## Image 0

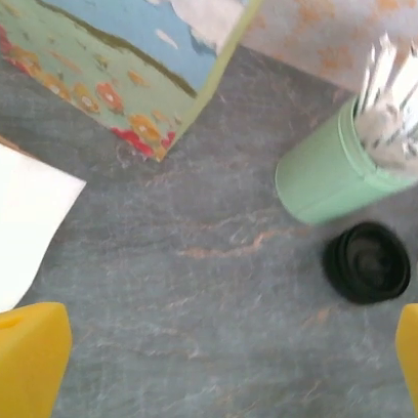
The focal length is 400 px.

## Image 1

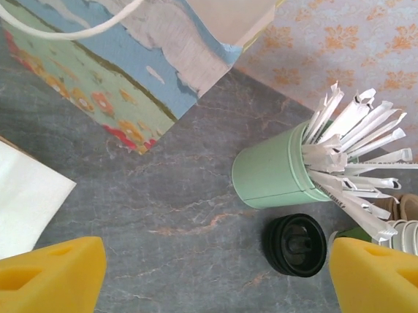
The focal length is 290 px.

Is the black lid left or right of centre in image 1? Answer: Right
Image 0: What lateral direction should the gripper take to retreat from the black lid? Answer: Left
